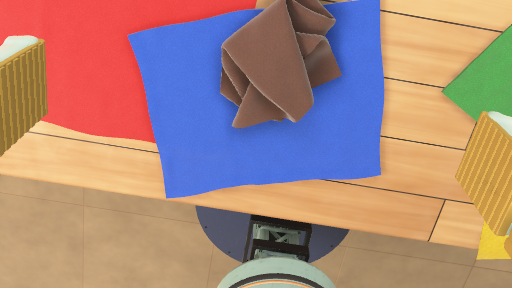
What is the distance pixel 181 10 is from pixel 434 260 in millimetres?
1540

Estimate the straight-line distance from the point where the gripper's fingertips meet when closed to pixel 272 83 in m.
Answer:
0.514

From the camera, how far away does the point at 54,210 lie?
1839 mm

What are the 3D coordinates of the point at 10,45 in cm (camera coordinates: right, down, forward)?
(-8.9, -3.6, 17.9)

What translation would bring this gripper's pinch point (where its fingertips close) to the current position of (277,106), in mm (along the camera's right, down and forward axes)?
(31, -45, 564)

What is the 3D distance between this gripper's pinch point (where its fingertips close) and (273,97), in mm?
521

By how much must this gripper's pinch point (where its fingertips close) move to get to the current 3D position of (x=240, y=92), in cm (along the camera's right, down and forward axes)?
(-2.6, -6.6, 55.4)

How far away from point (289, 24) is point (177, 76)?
0.676 feet

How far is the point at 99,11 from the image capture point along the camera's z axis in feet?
2.437

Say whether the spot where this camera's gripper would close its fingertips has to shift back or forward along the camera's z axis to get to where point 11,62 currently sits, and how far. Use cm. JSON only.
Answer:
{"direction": "back", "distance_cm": 3.5}

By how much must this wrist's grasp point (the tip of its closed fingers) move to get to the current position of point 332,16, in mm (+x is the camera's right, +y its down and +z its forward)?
(109, -171, 509)

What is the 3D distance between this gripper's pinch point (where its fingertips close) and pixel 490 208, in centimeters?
9.6

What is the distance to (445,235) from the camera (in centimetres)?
90.8

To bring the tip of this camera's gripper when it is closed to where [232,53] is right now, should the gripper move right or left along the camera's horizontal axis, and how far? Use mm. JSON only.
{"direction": "left", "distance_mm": 36}

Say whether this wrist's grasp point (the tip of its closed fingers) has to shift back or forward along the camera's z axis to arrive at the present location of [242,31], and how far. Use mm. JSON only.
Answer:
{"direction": "forward", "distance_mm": 501}

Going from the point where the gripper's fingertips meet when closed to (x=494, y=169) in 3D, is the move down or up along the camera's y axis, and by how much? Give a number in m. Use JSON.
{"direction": "down", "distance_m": 0.023}

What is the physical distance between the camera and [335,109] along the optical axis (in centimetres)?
79.9

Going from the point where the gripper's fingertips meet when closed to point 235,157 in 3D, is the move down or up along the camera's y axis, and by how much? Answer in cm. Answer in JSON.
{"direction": "down", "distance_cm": 3.7}

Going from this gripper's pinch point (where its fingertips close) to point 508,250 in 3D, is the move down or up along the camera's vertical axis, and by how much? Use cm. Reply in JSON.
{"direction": "down", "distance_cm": 5.0}

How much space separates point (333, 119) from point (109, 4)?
39.2 centimetres
